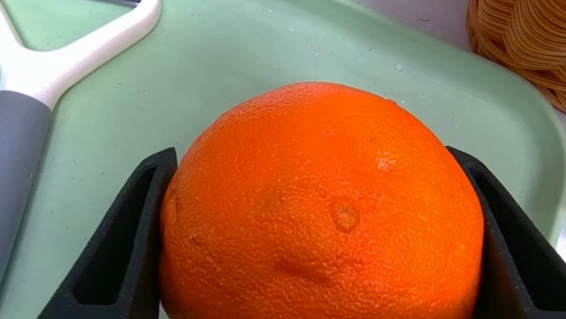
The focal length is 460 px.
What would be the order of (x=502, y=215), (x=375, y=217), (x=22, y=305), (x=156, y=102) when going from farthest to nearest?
1. (x=156, y=102)
2. (x=22, y=305)
3. (x=502, y=215)
4. (x=375, y=217)

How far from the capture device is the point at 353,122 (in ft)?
0.282

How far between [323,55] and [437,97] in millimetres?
44

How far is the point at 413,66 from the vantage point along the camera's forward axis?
173 mm

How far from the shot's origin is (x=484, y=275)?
9.0 cm

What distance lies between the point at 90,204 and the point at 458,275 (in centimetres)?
11.4

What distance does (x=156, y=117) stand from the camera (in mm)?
158

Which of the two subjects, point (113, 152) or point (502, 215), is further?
point (113, 152)

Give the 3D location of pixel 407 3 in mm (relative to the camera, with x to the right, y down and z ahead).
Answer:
(50, -63, 190)

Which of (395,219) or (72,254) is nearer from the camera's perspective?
(395,219)

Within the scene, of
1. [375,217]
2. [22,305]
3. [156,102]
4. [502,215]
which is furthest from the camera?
[156,102]

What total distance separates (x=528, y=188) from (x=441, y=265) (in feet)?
0.336

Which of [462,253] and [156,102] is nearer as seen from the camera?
[462,253]

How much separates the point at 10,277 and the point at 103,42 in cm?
8.1

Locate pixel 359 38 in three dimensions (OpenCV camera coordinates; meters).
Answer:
(0.028, -0.045, 0.174)

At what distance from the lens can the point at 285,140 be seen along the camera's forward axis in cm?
8.3

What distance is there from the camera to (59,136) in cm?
15.2

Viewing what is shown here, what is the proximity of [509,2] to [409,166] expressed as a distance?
8.4 centimetres

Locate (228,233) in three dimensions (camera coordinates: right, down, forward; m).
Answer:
(-0.009, 0.013, 0.078)

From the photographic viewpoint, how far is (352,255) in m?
0.074

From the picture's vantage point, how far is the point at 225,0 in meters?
0.175

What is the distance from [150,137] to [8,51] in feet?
0.178

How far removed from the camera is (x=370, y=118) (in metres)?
0.088
